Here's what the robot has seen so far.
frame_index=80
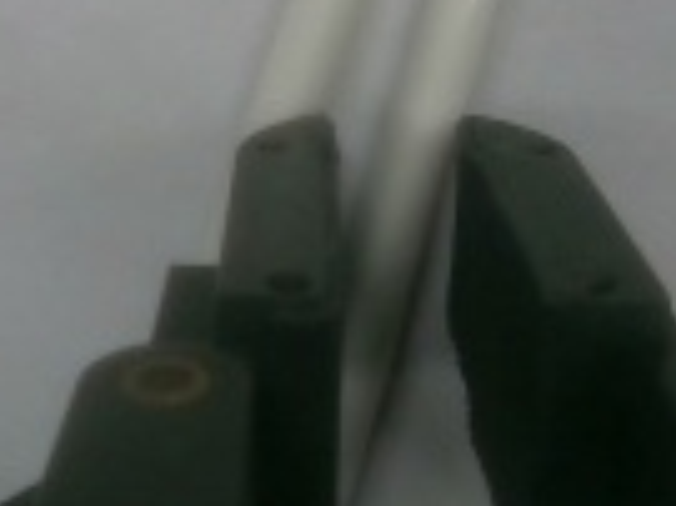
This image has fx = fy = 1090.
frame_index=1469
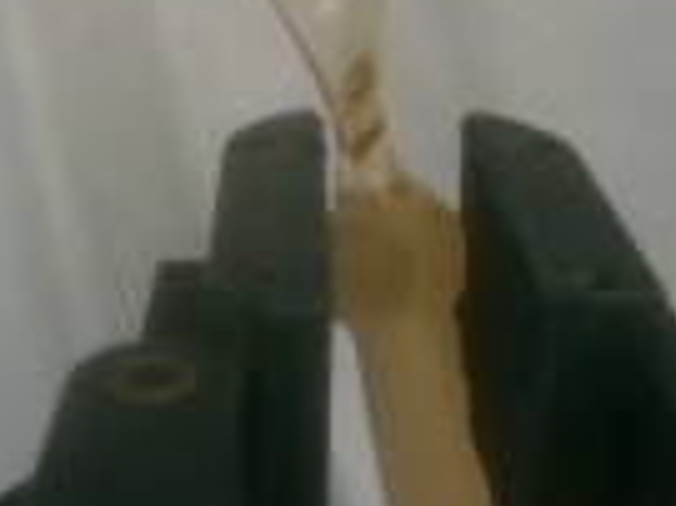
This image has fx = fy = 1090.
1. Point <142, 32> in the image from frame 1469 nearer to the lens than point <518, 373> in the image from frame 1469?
no
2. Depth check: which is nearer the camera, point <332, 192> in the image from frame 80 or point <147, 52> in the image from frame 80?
point <332, 192> in the image from frame 80
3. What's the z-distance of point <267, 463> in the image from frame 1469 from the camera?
7.3 centimetres
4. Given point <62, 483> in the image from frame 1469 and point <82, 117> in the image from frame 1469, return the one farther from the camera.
point <82, 117> in the image from frame 1469
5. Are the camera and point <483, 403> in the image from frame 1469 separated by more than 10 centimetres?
no
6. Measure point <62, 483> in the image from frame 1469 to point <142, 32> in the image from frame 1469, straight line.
10.5 centimetres
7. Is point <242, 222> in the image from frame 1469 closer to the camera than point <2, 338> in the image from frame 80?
yes
